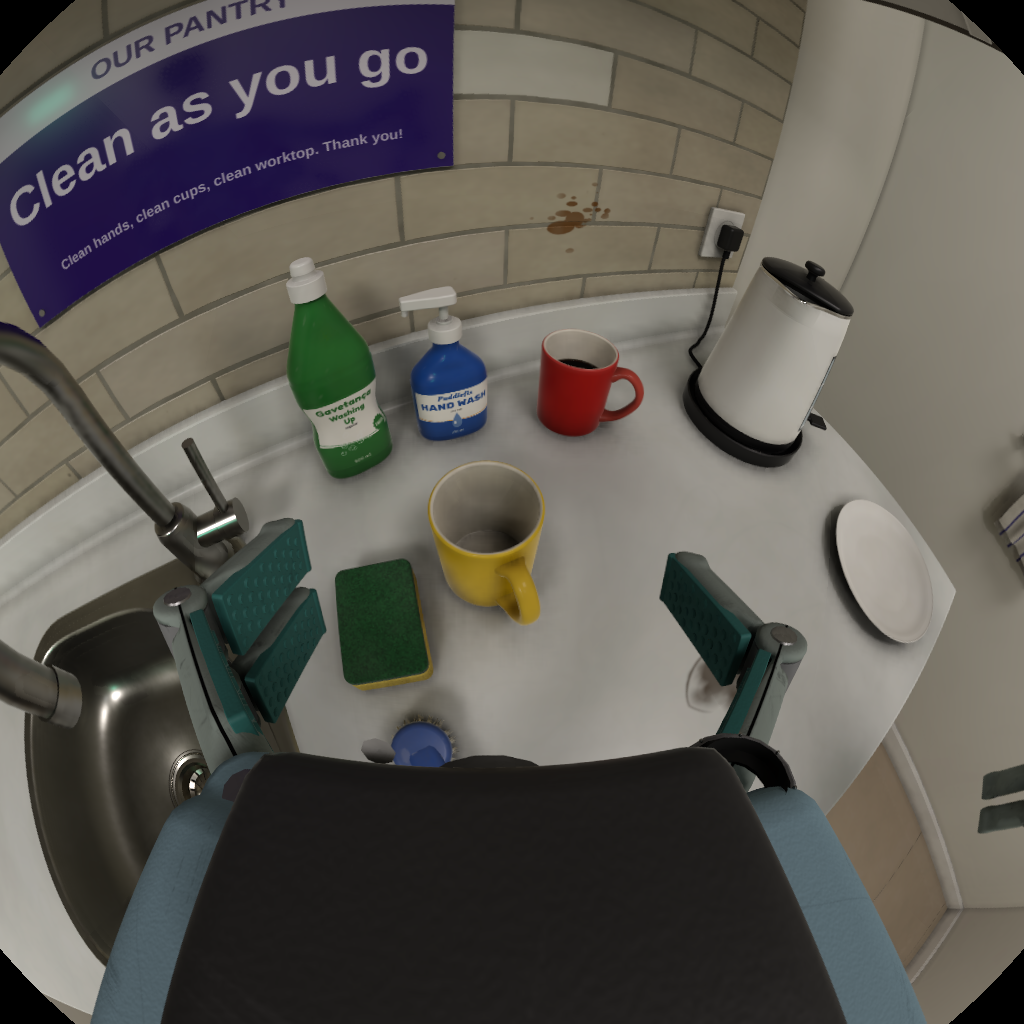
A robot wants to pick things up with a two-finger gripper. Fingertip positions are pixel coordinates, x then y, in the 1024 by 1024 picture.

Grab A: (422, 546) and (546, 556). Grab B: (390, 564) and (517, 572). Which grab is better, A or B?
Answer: A

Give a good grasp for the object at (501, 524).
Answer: [[423, 542], [548, 550]]

